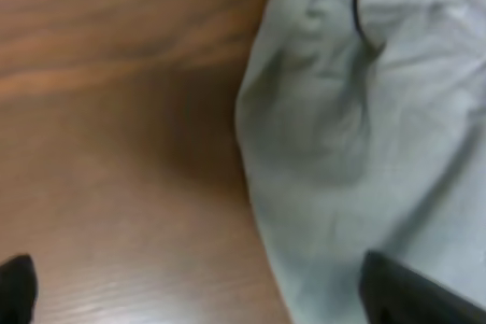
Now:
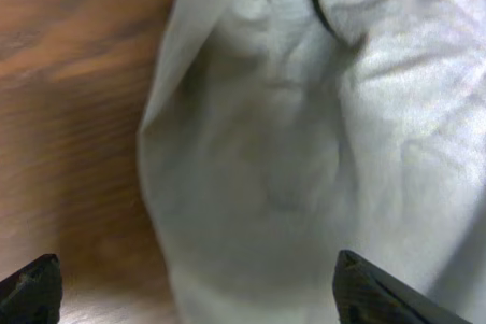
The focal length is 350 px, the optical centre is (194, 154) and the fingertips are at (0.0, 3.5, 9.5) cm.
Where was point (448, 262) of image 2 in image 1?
[428, 184]
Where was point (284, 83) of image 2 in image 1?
[331, 74]
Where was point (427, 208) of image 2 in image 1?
[417, 150]
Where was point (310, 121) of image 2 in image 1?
[345, 96]
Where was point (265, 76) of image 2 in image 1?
[317, 70]
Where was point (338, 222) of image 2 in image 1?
[356, 154]
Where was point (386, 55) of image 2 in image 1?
[398, 55]
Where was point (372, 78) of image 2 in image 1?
[387, 69]
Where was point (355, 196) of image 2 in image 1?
[368, 140]
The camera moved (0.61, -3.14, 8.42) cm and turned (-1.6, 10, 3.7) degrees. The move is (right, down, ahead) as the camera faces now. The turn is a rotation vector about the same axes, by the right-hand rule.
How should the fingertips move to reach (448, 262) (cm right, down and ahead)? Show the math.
Match in image 1: (428, 184)
Lens distortion: small
With the camera's turn undone = (428, 184) rotated by (1.6, -10, -3.7) degrees = (349, 160)
Disparity in y = 160 - 262 = -102 px
Pixels from centre = 160 - 154 = 6 px
Depth = (focal length · move down - pixels from centre · move ahead) / disparity = (350 · (-3.14) - 6 · 8.42) / (-102) = (-1099 - 50.52) / (-102) = -1149.52 / (-102) = 11.3 cm
Right of the camera = (x - centre x) · depth / focal length = (448 - 194) · 11.3 / 350 = 8.2 cm
Down from the camera = (y - centre y) · depth / focal length = (262 - 154) · 11.3 / 350 = 3.5 cm
Offset = (right, down, depth) - fingertips = (8.2, 3.5, 11.3) - (0.0, 3.5, 9.5) = (8.2, 0.0, 1.8) cm
Between the fingers? no
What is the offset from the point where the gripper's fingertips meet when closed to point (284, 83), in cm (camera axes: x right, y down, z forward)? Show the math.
Match in image 1: (331, 74)
Lens distortion: small
With the camera's turn undone = (331, 74) rotated by (1.6, -10, -3.7) degrees = (260, 61)
Disparity in x = 260 - 284 = -24 px
Pixels from centre = 260 - 194 = 66 px
Depth = (focal length · move right - pixels from centre · move ahead) / disparity = (350 · 0.61 - 66 · 8.42) / (-24) = (213.5 - 555.72) / (-24) = -342.22 / (-24) = 14.3 cm
Right of the camera = (x - centre x) · depth / focal length = (284 - 194) · 14.3 / 350 = 3.7 cm
Down from the camera = (y - centre y) · depth / focal length = (83 - 154) · 14.3 / 350 = -2.9 cm
Offset = (right, down, depth) - fingertips = (3.7, -2.9, 14.3) - (0.0, 3.5, 9.5) = (3.7, -6.4, 4.8) cm
Between the fingers? no
